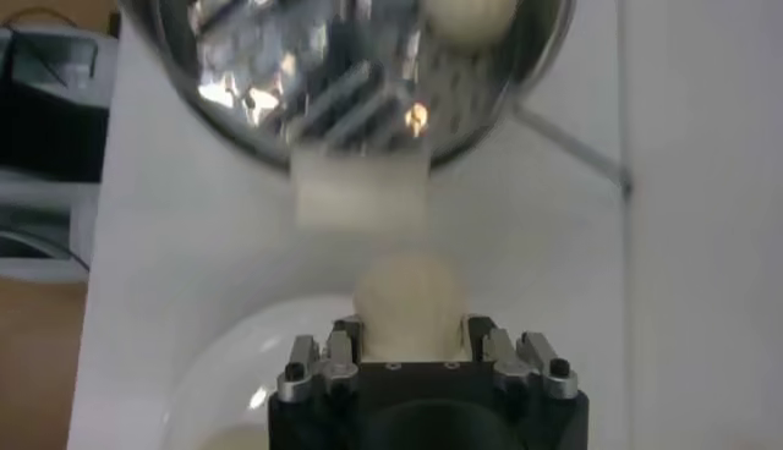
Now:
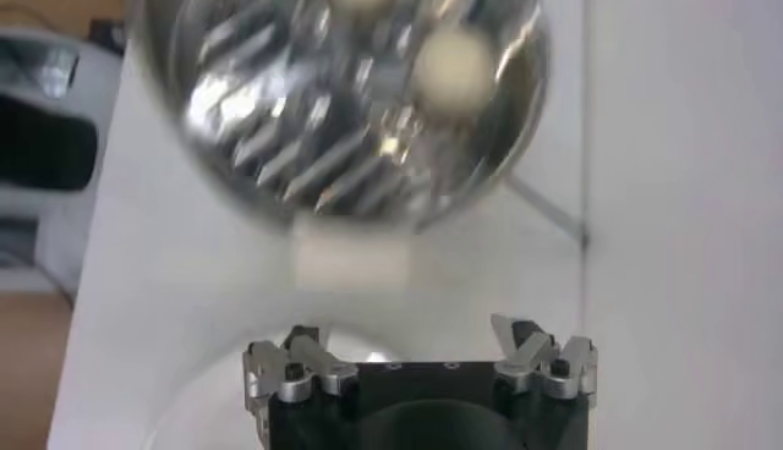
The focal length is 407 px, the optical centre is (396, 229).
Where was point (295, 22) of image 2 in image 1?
out of view
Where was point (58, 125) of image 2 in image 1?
[81, 116]
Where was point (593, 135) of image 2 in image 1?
[632, 69]
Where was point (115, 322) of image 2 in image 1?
[131, 292]
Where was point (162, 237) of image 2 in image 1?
[172, 204]
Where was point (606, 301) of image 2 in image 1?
[655, 251]
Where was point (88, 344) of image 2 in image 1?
[106, 315]
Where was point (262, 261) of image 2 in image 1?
[276, 224]
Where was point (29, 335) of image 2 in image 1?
[75, 325]
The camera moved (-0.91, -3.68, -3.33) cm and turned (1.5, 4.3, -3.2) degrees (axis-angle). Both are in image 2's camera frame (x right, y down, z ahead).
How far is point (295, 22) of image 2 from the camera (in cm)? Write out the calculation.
Match in image 1: out of view, so can't triangulate
Depth ~ 33.6 cm
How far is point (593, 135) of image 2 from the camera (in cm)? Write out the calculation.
Match in image 1: (632, 69)
Lens distortion: small
Without the rotation = (632, 69) rotated by (-1.5, -4.3, 3.2) degrees = (599, 99)
Disparity in y = 99 - 135 = -36 px
Pixels from centre = 99 - 229 = -130 px
Depth = (focal length * move down - pixels from centre * move ahead) / disparity = (407 * (-3.68) - (-130) * (-3.33)) / (-36) = (-1497.76 - 432.9) / (-36) = -1930.66 / (-36) = 53.6 cm
